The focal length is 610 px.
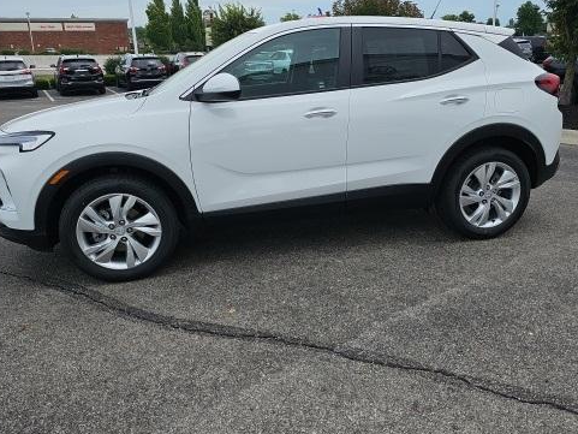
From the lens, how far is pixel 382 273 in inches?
172

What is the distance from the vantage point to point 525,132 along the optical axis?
16.0 ft

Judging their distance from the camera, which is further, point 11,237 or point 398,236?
point 398,236

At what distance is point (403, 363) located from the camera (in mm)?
3173

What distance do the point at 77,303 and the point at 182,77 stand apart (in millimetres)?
1711

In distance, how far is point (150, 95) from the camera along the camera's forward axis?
433cm

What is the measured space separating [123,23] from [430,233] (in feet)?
270

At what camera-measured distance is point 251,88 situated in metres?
4.32

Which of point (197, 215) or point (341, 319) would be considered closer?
point (341, 319)

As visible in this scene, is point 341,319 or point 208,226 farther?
point 208,226

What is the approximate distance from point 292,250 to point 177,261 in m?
0.91

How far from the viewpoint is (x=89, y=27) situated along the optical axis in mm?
77570

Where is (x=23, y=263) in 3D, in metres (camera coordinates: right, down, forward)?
(-2.08, 0.37, 4.87)

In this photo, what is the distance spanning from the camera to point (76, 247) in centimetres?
424

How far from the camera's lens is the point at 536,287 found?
13.2ft

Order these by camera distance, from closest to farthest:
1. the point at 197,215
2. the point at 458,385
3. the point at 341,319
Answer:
the point at 458,385 < the point at 341,319 < the point at 197,215

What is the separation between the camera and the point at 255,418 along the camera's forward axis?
110 inches

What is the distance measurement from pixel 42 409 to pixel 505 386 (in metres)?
2.21

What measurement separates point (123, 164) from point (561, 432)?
3.04m

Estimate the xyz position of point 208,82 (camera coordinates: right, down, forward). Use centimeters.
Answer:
(-54, -91, 411)

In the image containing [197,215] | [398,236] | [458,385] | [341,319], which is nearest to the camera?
[458,385]

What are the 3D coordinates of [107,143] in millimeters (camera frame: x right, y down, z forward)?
(-1209, -489, 4104)

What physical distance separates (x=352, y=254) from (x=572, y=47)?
28.7 feet
